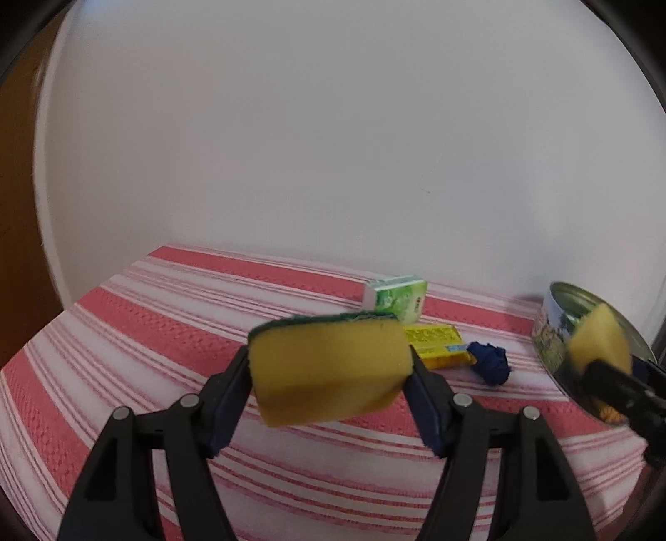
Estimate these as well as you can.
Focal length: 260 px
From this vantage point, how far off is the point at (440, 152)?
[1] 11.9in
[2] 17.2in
1
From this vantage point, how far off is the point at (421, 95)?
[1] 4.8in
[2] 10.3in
2
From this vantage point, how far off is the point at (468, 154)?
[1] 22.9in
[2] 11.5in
2
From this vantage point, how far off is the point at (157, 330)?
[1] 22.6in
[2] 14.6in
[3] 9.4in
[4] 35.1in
3
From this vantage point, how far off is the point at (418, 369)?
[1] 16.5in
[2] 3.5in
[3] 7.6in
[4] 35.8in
2
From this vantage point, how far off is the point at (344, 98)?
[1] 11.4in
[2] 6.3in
1
